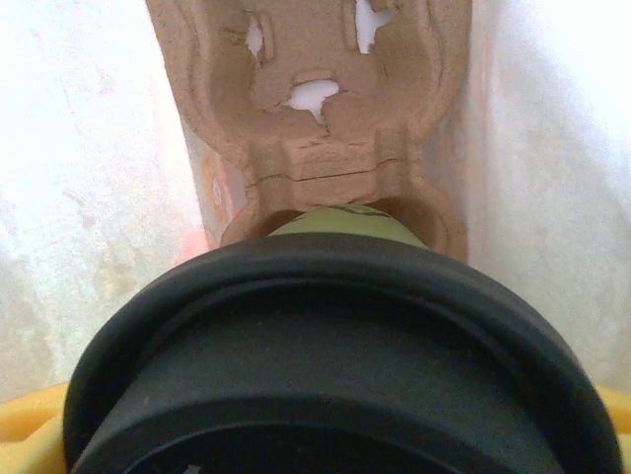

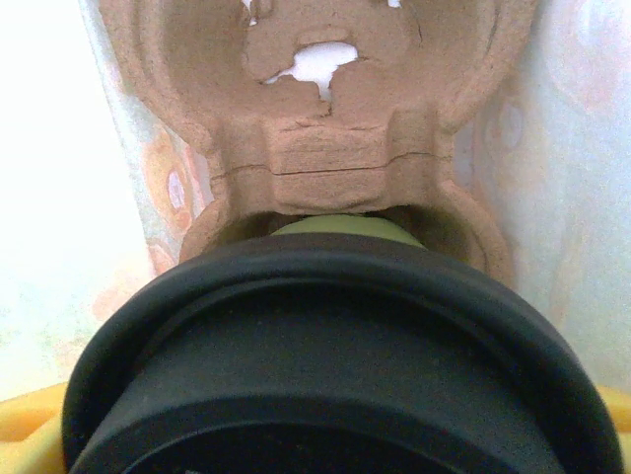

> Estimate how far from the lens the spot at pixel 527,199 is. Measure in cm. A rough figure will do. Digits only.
15
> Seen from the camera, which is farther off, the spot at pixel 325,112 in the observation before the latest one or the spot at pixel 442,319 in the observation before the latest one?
spot at pixel 325,112 in the observation before the latest one
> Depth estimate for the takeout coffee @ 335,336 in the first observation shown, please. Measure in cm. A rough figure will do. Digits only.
5
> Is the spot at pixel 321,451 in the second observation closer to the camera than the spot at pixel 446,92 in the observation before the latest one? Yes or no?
yes
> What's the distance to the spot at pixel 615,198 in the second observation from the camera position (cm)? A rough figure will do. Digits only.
14
